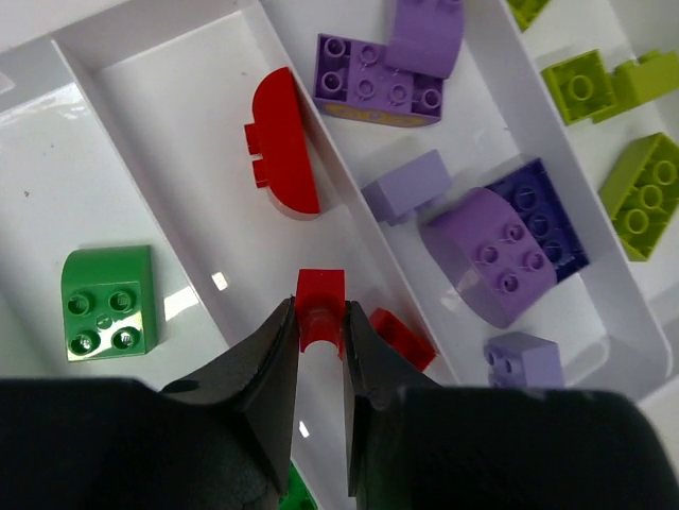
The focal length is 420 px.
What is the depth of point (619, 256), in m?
0.201
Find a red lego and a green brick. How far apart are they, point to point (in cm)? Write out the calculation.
Red lego: at (274, 137), depth ≈ 17.3 cm
Green brick: at (107, 284), depth ≈ 17.4 cm
Gap across the image ≈ 9.4 cm
Depth gap = 17.4 − 17.3 = 0.1 cm
Total distance = √(gap across the image² + depth gap²) = √(9.4² + 0.1²) = 9.4 cm
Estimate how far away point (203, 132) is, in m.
0.199
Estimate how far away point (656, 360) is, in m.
0.208
